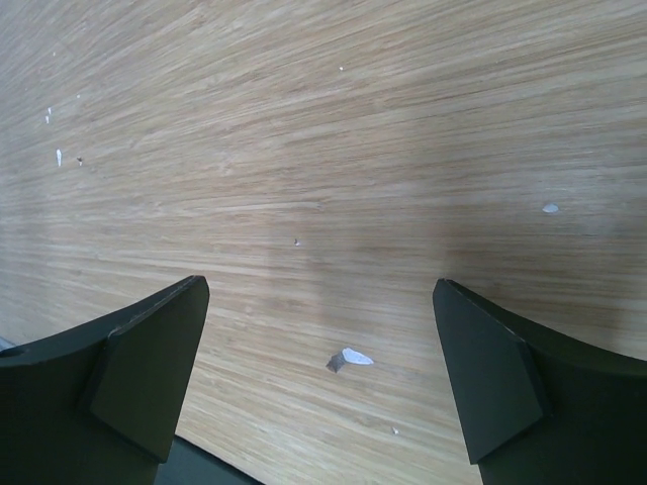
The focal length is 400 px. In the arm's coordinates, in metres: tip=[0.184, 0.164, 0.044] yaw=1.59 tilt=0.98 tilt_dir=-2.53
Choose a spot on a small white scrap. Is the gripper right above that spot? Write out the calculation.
Small white scrap: at (351, 356)
Where the gripper would land: (366, 276)
Error right in the picture ≈ -0.008 m
Error up in the picture ≈ -0.039 m
Picture right, in the arm's axes = (cos(yaw), sin(yaw)) = (cos(1.59), sin(1.59)) = (-0.019, 1.000)
Picture up, in the arm's axes = (-sin(yaw), cos(yaw)) = (-1.000, -0.019)
Move = error right × picture right + error up × picture up = -0.008 × (-0.019, 1.000) + (-0.039) × (-1.000, -0.019) = (0.039, -0.007) m
New position = tip + move = (0.184, 0.164) + (0.039, -0.007) = (0.223, 0.157) m
Distance to move = √(0.039² + (-0.007)²) = 0.040 m
Lined up (within 0.02 m)? 0.040 ≥ 0.02, so no
